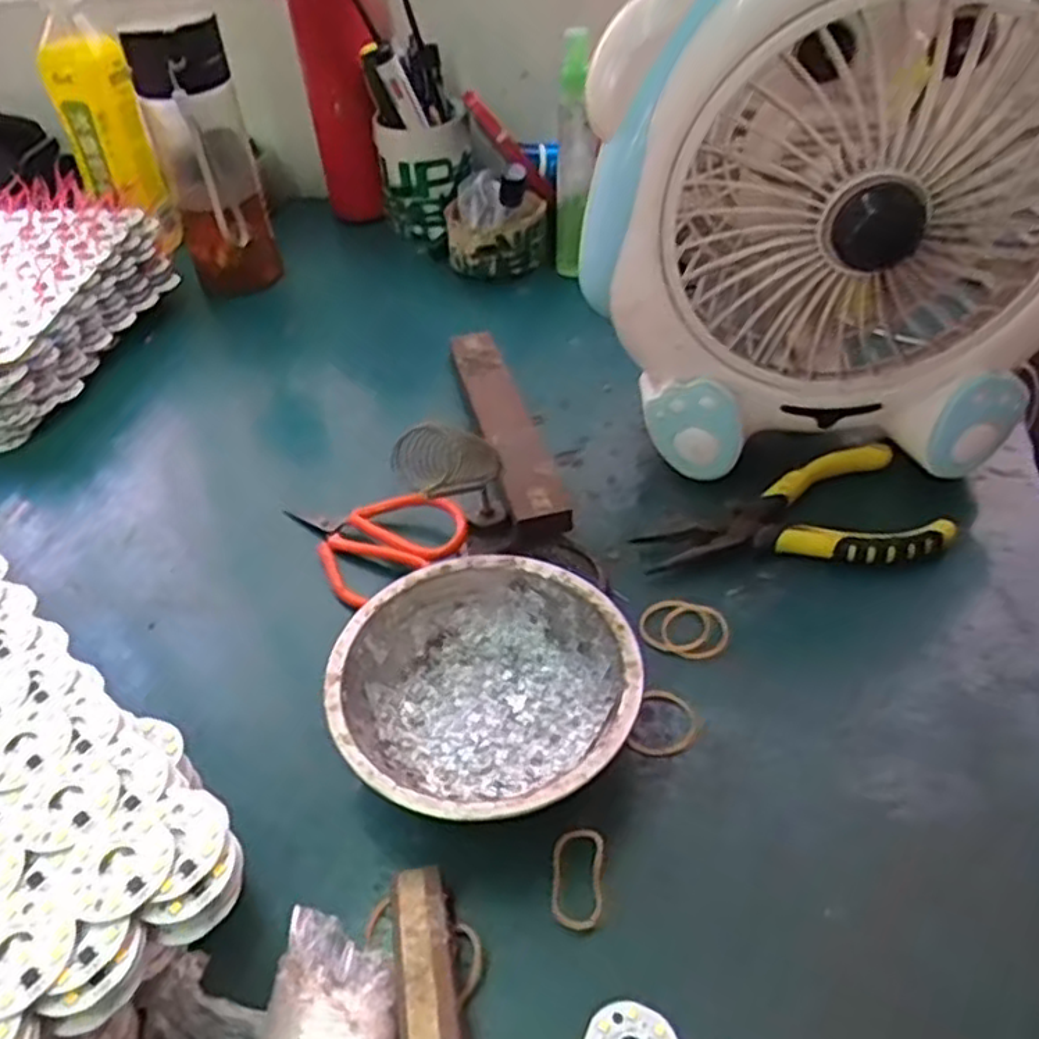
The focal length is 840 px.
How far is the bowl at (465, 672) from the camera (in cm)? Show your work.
Edge pixels: (324, 688), (643, 688)
True size ~ 13.6 cm
Size in the image = 643 - 324 = 319 px
Depth = focal length * true size / size in the image = 840 * 13.6 / 319 = 35.8 cm
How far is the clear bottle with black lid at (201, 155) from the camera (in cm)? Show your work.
Edge pixels: (165, 23), (244, 294)
True size ~ 21.9 cm
Size in the image = sqrt((244 - 165)**2 + (294 - 23)**2) = 282 px
Depth = focal length * true size / size in the image = 840 * 21.9 / 282 = 65.2 cm
